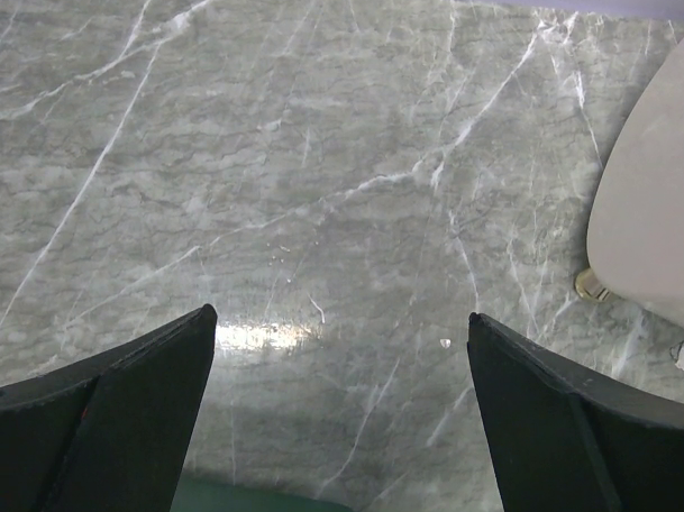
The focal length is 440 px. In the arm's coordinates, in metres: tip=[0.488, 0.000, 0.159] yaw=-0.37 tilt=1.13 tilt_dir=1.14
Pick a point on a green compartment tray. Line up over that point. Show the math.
Green compartment tray: at (208, 506)
Going straight down, the gripper lands at: (321, 348)
Error right in the image ≈ -0.053 m
Error up in the image ≈ -0.079 m
Image right, in the arm's axes = (cos(yaw), sin(yaw)) = (cos(-0.37), sin(-0.37)) = (0.932, -0.362)
Image up, in the arm's axes = (-sin(yaw), cos(yaw)) = (0.362, 0.932)
Move = error right × image right + error up × image up = -0.053 × (0.932, -0.362) + (-0.079) × (0.362, 0.932) = (-0.078, -0.054) m
New position = tip + move = (0.488, 0.000) + (-0.078, -0.054) = (0.410, -0.054) m
Distance to move = √((-0.078)² + (-0.054)²) = 0.095 m
Already lined up (within 0.02 m)? 0.095 ≥ 0.02, so no
